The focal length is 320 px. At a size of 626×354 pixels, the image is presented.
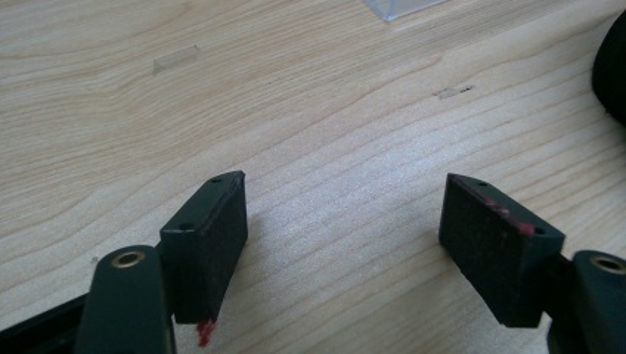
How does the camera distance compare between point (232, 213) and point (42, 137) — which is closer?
point (232, 213)

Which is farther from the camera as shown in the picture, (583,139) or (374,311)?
(583,139)

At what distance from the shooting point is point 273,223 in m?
0.110

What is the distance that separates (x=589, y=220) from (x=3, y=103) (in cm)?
23.4

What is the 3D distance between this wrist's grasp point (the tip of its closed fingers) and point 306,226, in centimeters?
1.6

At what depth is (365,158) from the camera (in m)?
0.123

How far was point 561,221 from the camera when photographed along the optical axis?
0.362 ft

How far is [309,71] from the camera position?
14.5 centimetres

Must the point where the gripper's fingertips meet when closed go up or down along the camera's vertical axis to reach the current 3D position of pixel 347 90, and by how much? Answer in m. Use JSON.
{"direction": "up", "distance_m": 0.044}

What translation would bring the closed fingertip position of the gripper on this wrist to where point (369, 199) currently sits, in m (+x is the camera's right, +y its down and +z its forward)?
(0.011, 0.002, 0.002)

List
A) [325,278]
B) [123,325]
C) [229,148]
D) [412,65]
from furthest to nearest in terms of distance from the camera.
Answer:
[412,65] → [229,148] → [325,278] → [123,325]

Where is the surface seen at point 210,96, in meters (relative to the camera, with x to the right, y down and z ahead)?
(-0.045, -0.036, 0.137)

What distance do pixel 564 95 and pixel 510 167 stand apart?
2.02 inches

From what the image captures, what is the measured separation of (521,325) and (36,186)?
0.156m

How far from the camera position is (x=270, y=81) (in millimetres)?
142

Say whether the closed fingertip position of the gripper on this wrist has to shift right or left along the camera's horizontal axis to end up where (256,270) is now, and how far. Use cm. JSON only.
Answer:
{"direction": "left", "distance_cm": 2.8}

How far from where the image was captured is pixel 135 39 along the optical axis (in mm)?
155

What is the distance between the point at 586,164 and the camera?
12.2 centimetres

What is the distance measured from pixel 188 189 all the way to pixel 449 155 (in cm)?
9.9

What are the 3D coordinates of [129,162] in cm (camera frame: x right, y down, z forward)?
(-7.1, -0.6, 12.1)

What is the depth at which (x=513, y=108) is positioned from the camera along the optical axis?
0.443 ft

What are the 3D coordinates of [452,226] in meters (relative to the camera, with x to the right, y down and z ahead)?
(0.038, 0.013, 0.086)

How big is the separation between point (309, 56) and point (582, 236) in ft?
0.422

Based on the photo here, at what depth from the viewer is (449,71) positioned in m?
0.145

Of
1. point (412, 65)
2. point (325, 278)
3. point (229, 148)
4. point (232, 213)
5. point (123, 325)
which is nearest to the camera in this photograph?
point (123, 325)

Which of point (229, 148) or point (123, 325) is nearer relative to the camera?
point (123, 325)

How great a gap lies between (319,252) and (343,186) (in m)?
0.026
